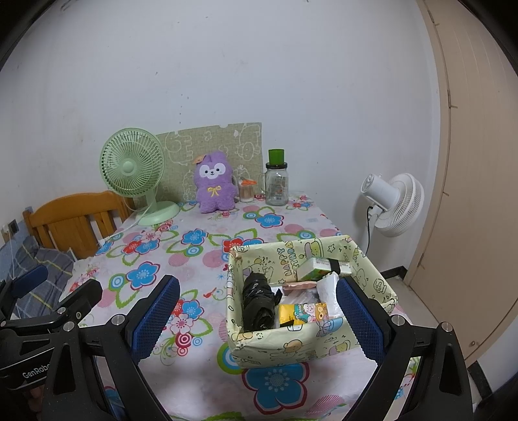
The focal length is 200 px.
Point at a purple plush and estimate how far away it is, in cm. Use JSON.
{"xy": [216, 192], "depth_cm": 63.6}
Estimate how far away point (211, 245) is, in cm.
47.9
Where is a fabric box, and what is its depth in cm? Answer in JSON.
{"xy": [317, 339], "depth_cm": 17.2}
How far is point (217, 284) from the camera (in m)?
0.360
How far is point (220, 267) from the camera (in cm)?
40.5
